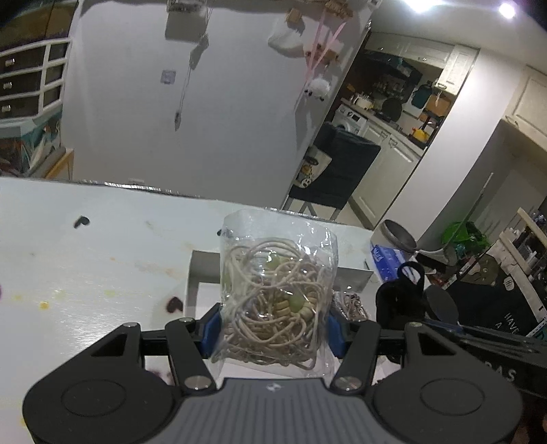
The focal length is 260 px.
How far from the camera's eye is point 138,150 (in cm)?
93.1

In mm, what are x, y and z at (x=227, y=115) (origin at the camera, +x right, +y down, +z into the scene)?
(-186, -544, 920)

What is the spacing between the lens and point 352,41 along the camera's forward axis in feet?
2.414

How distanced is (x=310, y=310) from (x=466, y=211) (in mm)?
1970

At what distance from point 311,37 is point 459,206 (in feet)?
4.823

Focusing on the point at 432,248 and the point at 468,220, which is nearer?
the point at 468,220

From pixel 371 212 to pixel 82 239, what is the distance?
2.231 m

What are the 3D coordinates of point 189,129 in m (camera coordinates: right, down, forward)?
(-0.343, -0.494, 0.931)

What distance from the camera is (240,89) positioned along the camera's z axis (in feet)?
2.790

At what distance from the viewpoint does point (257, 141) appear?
1.033 meters

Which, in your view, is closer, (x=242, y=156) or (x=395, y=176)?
(x=242, y=156)

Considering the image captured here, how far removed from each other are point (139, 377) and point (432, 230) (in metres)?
1.931

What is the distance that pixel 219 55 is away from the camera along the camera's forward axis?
28.86 inches

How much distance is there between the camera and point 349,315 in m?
0.389

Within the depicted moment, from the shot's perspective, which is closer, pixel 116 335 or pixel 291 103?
pixel 116 335

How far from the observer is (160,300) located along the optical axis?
0.309 meters

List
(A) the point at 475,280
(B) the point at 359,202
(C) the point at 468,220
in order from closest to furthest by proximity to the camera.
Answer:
(A) the point at 475,280 → (C) the point at 468,220 → (B) the point at 359,202

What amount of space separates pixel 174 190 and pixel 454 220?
72.69 inches

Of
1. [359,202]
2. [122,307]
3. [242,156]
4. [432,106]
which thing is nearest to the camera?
[122,307]

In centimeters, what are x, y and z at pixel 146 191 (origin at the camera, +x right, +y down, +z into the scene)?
(-24.7, -11.4, 44.6)

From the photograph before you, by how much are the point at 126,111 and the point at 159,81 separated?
0.604 feet

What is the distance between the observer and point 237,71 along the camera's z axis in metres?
0.795

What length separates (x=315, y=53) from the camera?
29.95 inches
